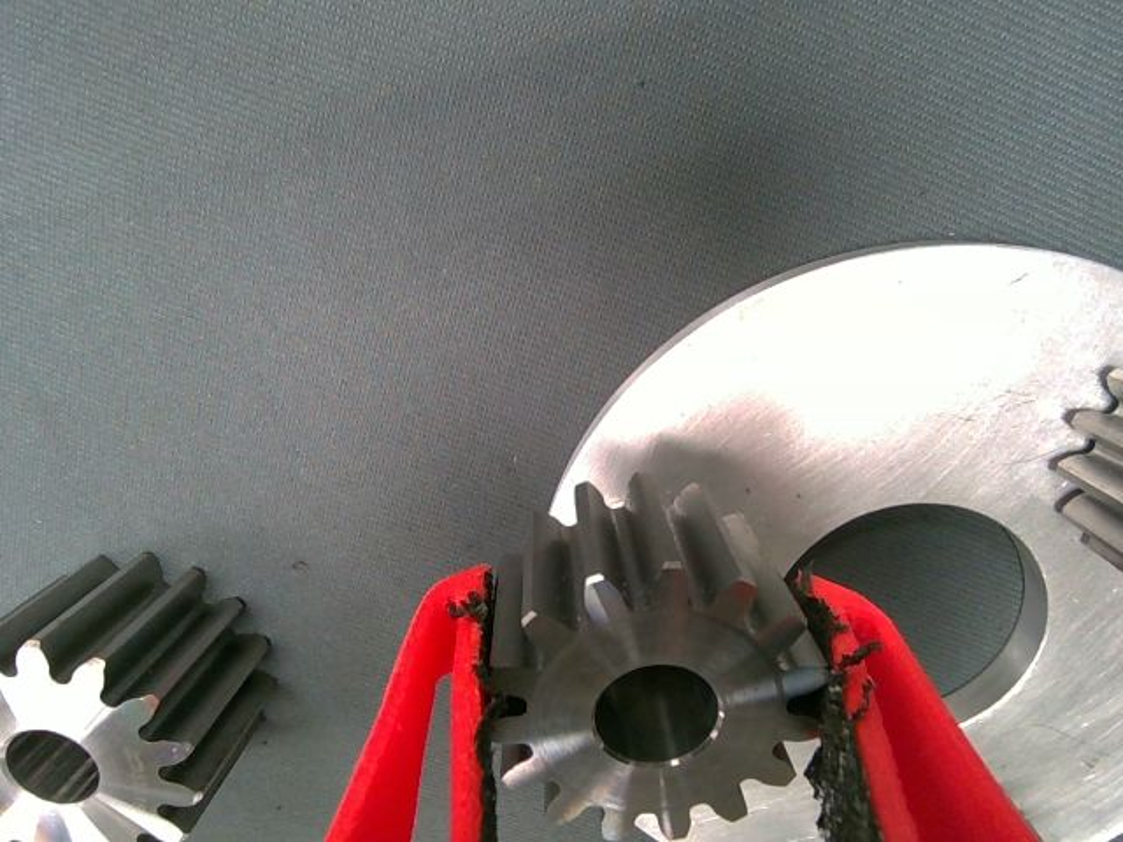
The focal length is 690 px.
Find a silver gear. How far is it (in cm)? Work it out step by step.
Location: (650, 685)
Edge pixels: (490, 660), (820, 653)
Span in the image = √((820 - 490)² + (660 - 653)²) = 330 px
Real span ≈ 3.8 cm
Distance from the camera = focal length × real span / span in the image = 690 × 3.8 / 330 = 7.9 cm
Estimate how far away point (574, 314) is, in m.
0.118
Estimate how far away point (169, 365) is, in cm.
12.3
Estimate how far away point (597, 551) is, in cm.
8.0
